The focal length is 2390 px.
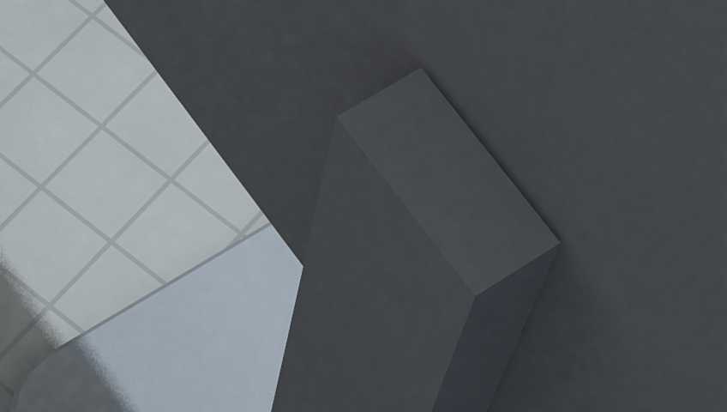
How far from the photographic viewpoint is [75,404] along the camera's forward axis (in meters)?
0.810

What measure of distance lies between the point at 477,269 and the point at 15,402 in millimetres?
302

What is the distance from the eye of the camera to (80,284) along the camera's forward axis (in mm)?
840

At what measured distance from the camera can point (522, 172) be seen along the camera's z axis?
1.824 ft

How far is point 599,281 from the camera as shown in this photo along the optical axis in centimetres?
55.0

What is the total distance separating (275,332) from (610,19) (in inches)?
14.38

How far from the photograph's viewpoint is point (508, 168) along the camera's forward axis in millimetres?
561

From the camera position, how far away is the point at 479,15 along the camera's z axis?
20.99 inches

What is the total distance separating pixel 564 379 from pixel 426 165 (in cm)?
7.4

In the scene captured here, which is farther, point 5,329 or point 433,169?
point 5,329

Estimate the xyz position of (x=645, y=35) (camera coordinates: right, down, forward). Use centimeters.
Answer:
(5.6, -3.4, 47.5)

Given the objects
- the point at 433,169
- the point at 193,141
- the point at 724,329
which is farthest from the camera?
the point at 193,141

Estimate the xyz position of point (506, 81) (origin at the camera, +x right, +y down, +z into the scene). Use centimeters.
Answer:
(3.2, -2.8, 53.9)

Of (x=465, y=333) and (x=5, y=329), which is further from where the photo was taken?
(x=5, y=329)

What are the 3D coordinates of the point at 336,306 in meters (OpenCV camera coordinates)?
(-0.007, 0.027, 0.630)

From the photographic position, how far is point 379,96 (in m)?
0.566

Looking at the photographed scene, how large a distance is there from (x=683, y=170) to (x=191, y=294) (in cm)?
36.7

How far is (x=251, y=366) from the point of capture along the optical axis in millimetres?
823

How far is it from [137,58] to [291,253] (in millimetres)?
100

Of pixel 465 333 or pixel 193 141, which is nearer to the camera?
pixel 465 333

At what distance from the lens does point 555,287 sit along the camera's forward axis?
0.573 meters

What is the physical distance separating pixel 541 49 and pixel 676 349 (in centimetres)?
7.5

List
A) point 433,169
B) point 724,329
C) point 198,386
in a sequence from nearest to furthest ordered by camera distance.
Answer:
point 724,329 → point 433,169 → point 198,386
